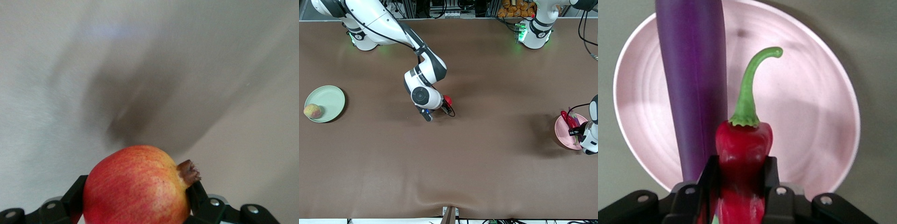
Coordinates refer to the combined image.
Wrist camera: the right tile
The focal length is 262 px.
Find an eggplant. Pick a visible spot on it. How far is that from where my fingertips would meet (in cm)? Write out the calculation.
Where the fingertips would meet: at (741, 181), depth: about 16.4 cm
Eggplant: at (692, 46), depth: about 14.3 cm
Forward = object depth - fingertip depth = 14.3 - 16.4 = -2.1 cm
Right of the fingertips: about -2.6 cm
Down from the fingertips: about -8.2 cm
Distance = sqrt(forward^2 + right^2 + down^2) = sqrt((-2.1)^2 + (-2.6)^2 + (-8.2)^2) = 8.9 cm
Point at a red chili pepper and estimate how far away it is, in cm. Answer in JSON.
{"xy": [742, 151], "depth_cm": 14.0}
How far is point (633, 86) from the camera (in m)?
0.219
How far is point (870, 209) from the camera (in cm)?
23.5
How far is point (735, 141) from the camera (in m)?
0.141
